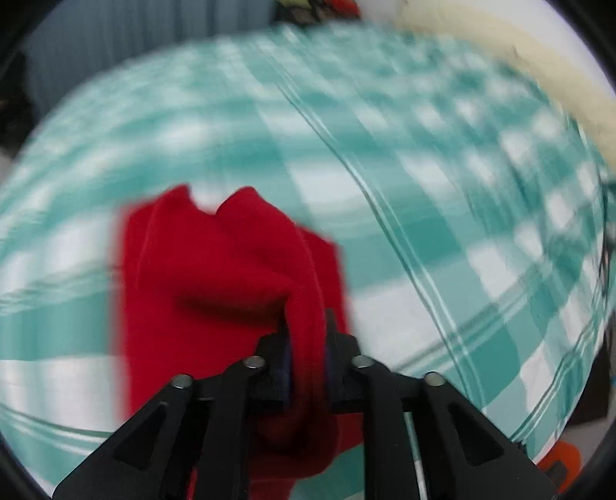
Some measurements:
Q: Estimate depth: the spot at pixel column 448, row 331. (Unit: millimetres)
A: 203 mm
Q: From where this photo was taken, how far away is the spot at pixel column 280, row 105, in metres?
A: 0.394 m
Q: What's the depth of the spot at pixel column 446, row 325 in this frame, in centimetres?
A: 20.7 cm
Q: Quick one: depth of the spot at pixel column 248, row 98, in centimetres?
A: 40.4 cm
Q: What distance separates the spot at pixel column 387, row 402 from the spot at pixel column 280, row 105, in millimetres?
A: 478 mm
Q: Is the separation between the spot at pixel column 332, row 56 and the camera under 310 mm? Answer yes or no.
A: No
